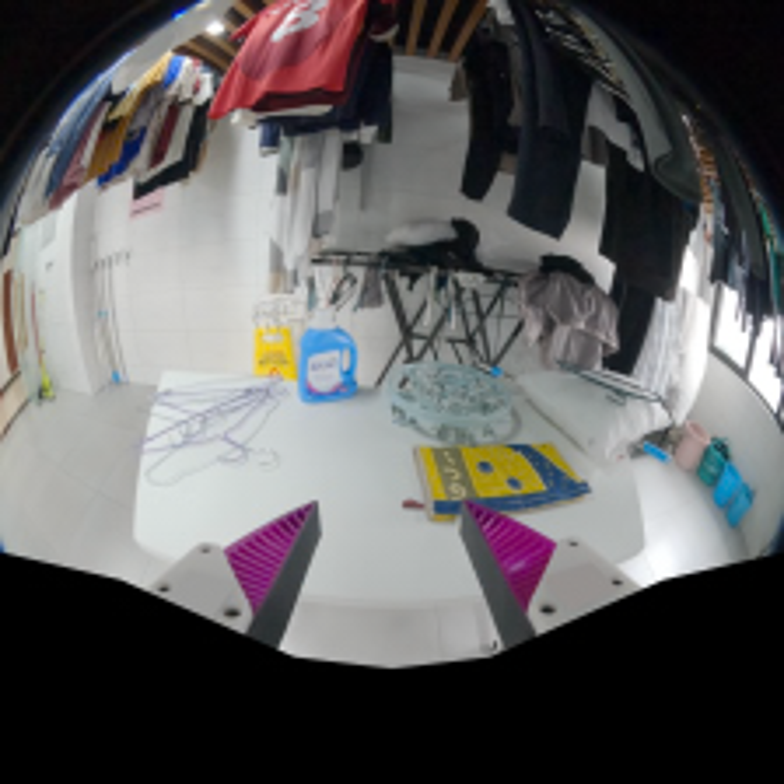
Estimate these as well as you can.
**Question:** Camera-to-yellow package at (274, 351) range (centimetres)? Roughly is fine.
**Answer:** 165 cm

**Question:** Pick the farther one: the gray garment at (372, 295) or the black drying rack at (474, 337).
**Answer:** the black drying rack

